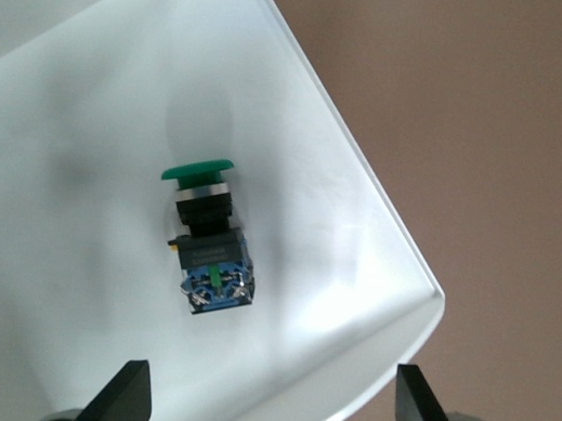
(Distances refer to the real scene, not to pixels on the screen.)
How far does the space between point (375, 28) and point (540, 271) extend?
0.226 metres

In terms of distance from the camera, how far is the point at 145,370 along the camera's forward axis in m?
0.148

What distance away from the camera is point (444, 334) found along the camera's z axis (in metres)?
0.317

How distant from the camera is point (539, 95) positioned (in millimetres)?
309

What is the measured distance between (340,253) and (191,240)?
90mm

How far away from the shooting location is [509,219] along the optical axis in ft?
1.025

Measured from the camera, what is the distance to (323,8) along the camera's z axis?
312mm

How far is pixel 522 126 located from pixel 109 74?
0.954ft

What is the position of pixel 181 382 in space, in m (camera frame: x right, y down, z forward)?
(-0.061, 0.106, 0.257)

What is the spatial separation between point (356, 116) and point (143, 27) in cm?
15.5

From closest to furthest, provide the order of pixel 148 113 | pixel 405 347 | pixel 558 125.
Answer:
pixel 405 347
pixel 148 113
pixel 558 125

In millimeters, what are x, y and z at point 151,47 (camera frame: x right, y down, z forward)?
(-76, -96, 253)

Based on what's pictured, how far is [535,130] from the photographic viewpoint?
0.310m

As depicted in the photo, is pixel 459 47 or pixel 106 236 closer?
pixel 106 236

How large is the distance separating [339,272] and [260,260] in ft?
0.160

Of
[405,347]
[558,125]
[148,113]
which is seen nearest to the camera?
[405,347]

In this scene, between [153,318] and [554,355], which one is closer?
[153,318]

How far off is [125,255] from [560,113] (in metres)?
0.328

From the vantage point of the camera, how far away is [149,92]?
25.4 centimetres

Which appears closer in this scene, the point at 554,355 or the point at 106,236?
the point at 106,236

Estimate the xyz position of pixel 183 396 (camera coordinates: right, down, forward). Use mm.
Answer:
(-60, 114, 257)

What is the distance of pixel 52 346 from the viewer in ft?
0.840

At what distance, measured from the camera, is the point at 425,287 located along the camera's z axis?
254 mm
